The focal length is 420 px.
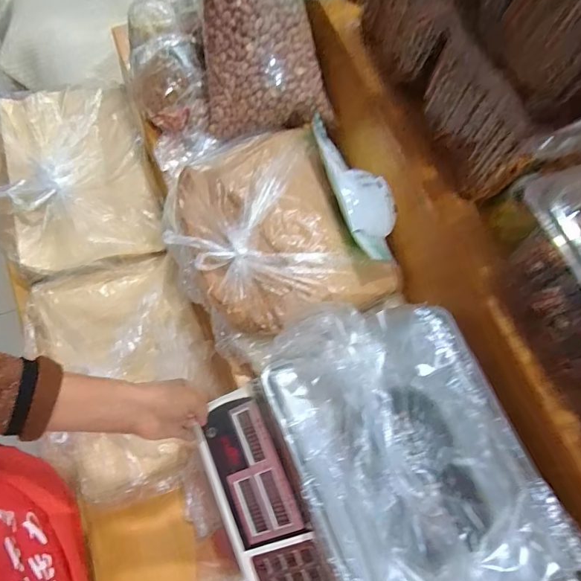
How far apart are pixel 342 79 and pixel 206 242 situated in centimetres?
35.6

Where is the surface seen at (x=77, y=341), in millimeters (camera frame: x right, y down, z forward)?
(-374, 90, 676)

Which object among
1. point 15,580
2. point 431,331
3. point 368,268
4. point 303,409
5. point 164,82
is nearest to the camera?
point 15,580

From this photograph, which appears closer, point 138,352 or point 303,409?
point 303,409

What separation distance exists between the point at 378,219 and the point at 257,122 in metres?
0.255

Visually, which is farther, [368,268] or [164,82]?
[164,82]

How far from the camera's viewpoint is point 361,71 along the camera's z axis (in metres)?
0.715

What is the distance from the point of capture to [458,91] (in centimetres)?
56.7

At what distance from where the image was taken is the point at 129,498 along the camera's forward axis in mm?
608

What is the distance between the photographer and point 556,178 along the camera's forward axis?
434 millimetres

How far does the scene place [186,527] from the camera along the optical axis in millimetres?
609

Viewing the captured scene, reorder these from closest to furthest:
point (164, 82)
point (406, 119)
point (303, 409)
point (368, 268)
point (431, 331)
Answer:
point (303, 409), point (431, 331), point (368, 268), point (406, 119), point (164, 82)

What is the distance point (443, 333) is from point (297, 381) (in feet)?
0.611

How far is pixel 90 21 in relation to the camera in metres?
1.233

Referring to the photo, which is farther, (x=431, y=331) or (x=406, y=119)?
(x=406, y=119)

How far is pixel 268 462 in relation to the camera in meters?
0.476

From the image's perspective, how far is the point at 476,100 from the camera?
21.52 inches

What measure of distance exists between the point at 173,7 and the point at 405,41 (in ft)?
1.431

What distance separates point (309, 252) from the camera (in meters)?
0.576

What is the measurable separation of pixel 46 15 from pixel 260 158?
1.117 meters

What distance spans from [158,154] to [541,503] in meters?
0.719

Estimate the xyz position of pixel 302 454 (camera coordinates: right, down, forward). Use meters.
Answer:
(0.011, 0.178, 0.433)

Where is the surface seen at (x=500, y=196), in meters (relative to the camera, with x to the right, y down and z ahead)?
(0.243, -0.103, 0.569)
